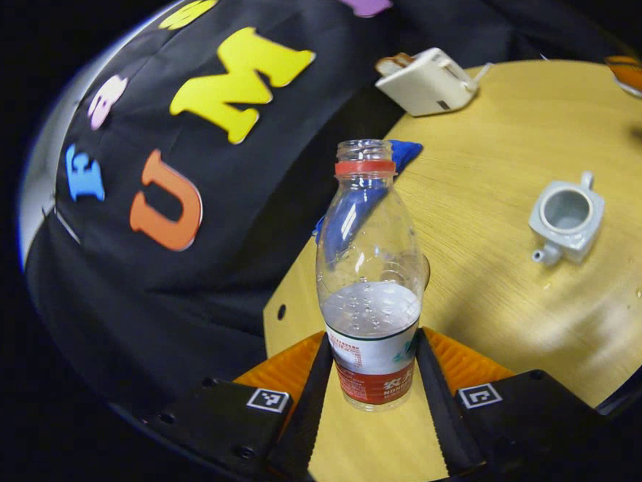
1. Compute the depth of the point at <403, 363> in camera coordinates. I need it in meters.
0.110 m.
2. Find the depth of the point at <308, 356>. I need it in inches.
4.4 in.
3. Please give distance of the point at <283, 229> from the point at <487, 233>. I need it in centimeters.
48.8 cm.
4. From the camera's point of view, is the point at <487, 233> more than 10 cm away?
Yes.
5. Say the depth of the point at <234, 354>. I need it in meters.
0.701 m.
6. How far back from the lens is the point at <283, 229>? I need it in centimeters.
60.2 cm.
